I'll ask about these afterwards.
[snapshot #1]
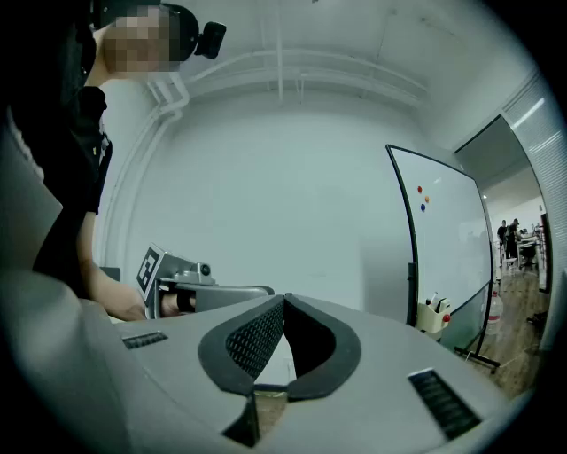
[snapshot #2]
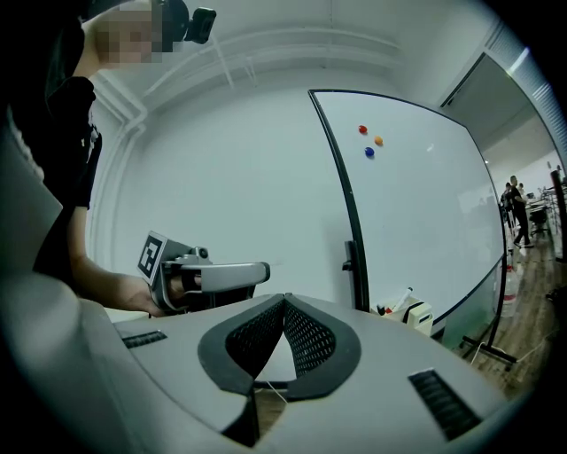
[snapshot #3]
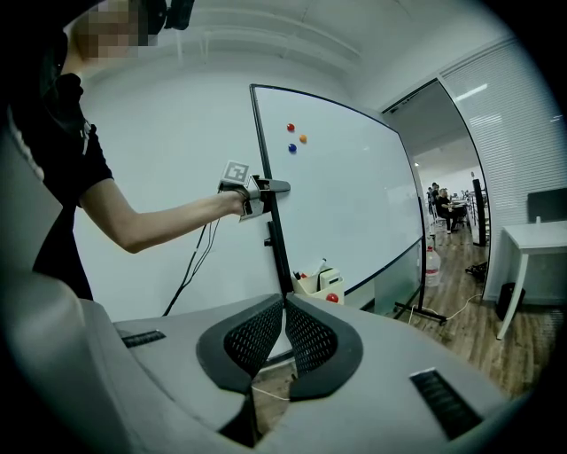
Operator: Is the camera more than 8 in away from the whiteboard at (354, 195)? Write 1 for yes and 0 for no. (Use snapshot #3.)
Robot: 1
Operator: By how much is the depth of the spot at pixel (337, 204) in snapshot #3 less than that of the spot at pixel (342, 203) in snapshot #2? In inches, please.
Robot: 16.3
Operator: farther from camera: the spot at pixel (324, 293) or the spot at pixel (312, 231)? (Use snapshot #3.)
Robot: spot at pixel (312, 231)
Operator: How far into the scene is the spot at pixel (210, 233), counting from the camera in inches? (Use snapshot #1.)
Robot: 41.0
